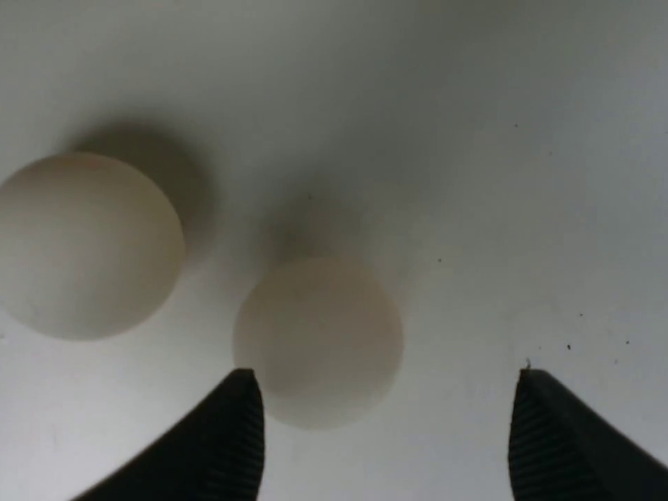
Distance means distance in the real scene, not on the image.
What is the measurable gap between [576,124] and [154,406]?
0.135 metres

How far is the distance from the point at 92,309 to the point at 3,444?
5.7 centimetres

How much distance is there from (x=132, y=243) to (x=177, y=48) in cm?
5.8

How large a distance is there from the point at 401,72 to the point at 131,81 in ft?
0.221

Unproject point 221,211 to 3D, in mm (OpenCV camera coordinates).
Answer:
(-28, -10, 161)

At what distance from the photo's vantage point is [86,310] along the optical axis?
0.125m

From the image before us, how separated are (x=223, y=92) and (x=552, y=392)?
0.107 m

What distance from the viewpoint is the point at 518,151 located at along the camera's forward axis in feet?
0.559

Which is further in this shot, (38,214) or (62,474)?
(62,474)

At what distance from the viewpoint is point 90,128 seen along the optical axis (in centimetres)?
15.6

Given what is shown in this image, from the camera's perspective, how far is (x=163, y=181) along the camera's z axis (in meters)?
0.159

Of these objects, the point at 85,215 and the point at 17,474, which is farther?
the point at 17,474

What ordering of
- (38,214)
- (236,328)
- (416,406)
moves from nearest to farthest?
(38,214) < (236,328) < (416,406)

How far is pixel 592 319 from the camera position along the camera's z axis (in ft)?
0.576

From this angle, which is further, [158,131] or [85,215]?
[158,131]

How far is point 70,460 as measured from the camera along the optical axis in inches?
6.26

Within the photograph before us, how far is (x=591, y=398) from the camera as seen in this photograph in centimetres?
17.6

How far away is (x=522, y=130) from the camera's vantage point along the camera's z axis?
0.559ft

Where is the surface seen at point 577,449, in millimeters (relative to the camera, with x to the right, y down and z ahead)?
(34, 28, 85)

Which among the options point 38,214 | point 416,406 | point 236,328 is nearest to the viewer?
point 38,214

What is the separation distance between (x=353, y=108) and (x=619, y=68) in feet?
0.253

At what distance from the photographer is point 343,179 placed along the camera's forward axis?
165 millimetres

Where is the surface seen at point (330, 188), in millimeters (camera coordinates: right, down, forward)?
(-1, -16, 164)
